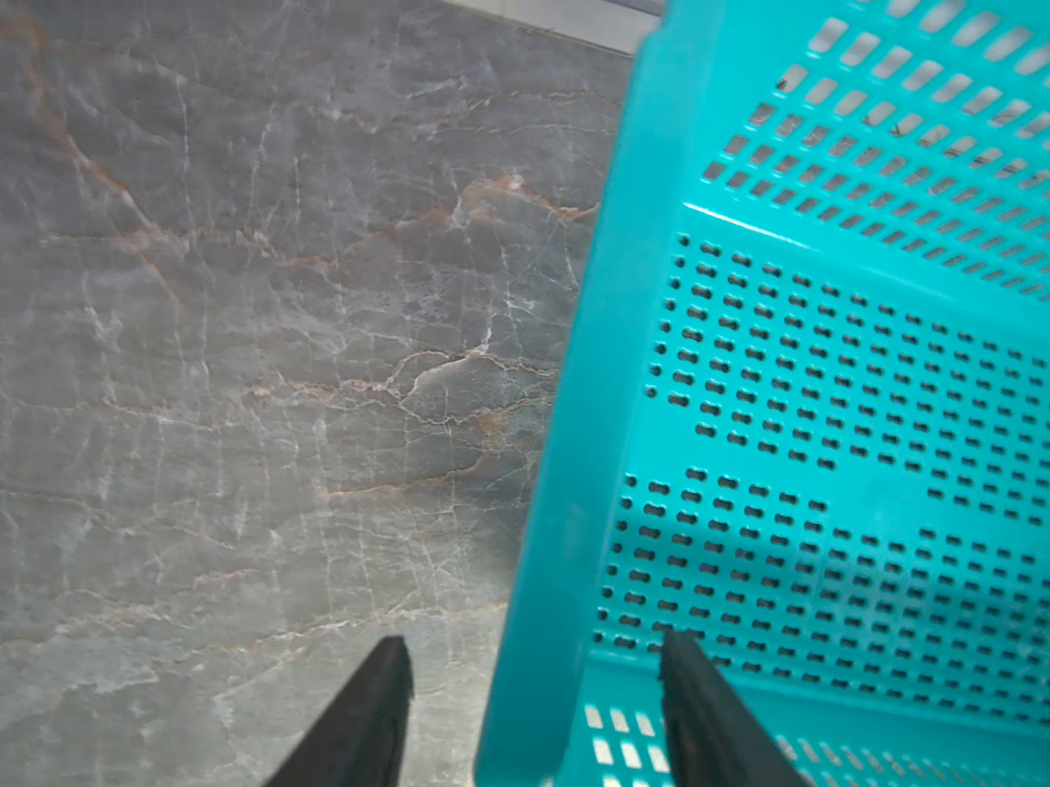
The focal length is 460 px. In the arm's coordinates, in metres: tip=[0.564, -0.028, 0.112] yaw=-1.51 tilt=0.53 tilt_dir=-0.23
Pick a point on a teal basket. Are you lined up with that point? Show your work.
Teal basket: pixel (856, 469)
Spot straight below the gripper: (519, 667)
Offset right in the picture ≈ 0.169 m
Offset up in the picture ≈ 0.027 m
Picture right, in the arm's axes = (cos(yaw), sin(yaw)) = (cos(-1.51), sin(-1.51)) = (0.061, -0.998)
Picture up, in the arm's axes = (-sin(yaw), cos(yaw)) = (0.998, 0.061)
Move = offset right · picture right + offset up · picture up = 0.169 · (0.061, -0.998) + 0.027 · (0.998, 0.061) = (0.037, -0.167) m
Goal = tip + move = (0.564, -0.028) + (0.037, -0.167) = (0.601, -0.195) m
Distance to move = √(0.037² + (-0.167)²) = 0.171 m
Lined up (within 0.02 m)? 0.171 ≥ 0.02, so no
